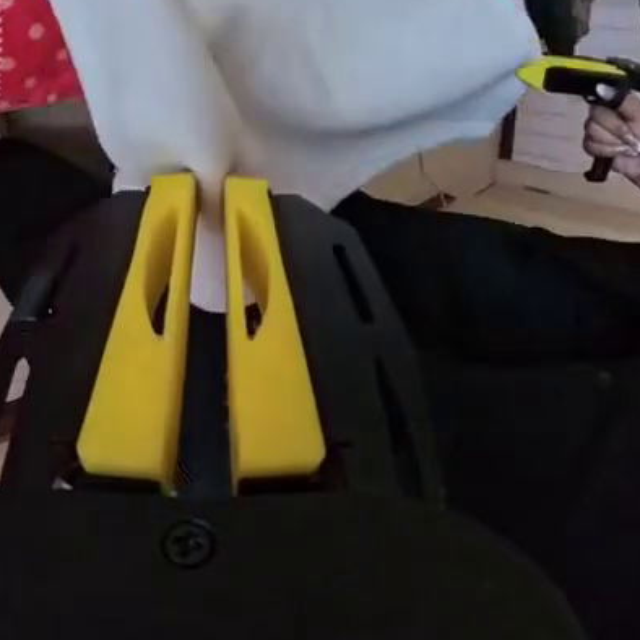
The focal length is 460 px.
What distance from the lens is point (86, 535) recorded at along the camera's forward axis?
53mm

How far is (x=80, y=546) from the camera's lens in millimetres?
52

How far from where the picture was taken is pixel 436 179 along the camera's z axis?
2.149 meters

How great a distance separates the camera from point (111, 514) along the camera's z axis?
0.056m

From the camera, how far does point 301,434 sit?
7.6cm

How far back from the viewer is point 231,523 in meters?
0.059

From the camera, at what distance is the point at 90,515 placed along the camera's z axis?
0.055m

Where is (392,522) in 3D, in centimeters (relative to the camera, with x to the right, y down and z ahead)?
(1.1, 2.8, 6.2)

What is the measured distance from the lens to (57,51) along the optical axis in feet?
0.580

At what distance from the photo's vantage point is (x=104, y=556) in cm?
5.2
